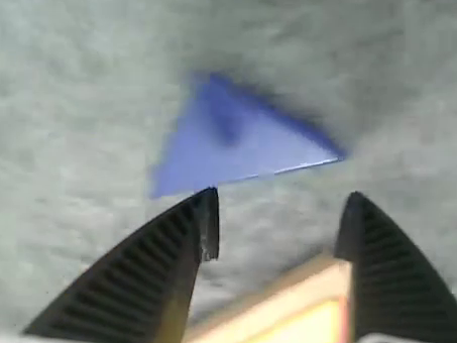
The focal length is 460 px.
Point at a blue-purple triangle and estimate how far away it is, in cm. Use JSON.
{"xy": [237, 140], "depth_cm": 14.9}
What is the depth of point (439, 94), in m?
0.13
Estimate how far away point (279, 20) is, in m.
0.14
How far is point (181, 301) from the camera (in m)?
0.10
